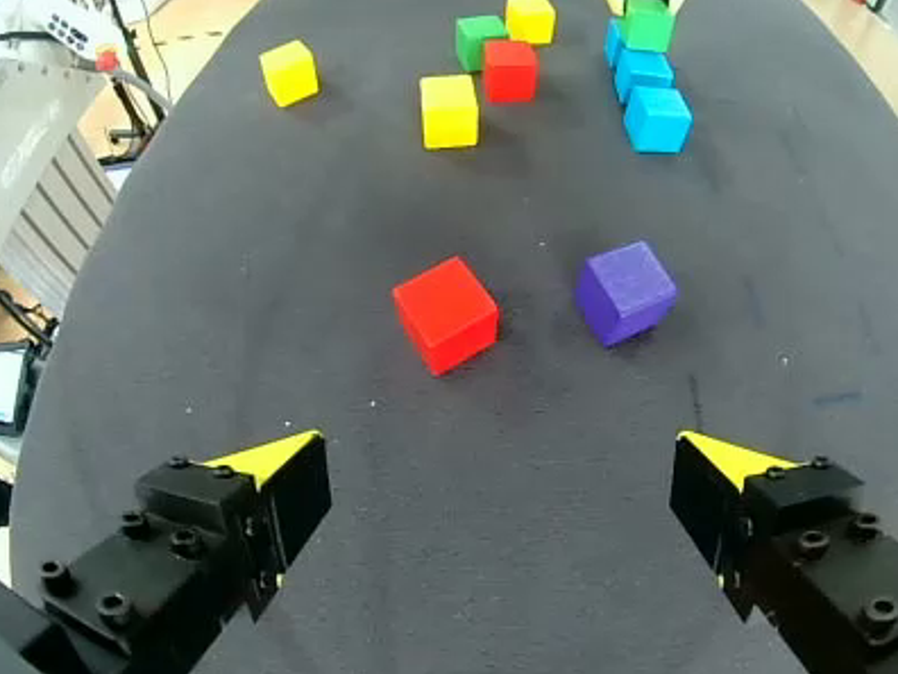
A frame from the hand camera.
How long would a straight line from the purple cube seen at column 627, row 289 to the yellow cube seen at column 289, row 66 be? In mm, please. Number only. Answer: 249
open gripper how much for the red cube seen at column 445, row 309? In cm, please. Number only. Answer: 3.3
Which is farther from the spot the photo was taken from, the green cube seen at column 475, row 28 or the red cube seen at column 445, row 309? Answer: green cube
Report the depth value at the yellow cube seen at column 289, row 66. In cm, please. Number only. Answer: 26.5
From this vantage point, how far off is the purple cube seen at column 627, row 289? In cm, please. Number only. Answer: 18.8
